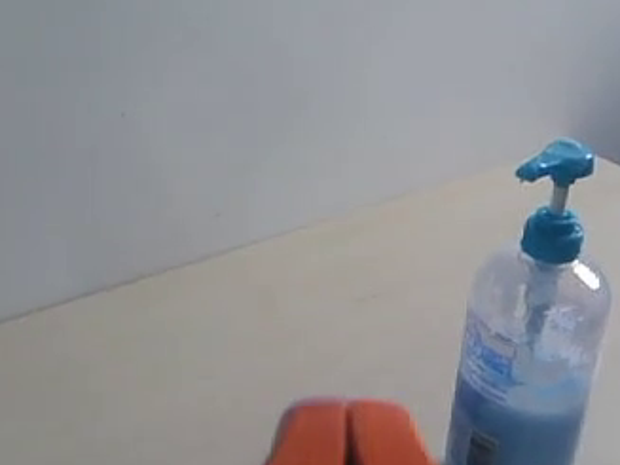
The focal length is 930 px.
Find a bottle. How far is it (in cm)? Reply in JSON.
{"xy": [541, 298], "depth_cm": 54.2}
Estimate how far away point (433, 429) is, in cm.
69.5
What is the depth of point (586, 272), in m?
0.549
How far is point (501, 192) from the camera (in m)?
1.062
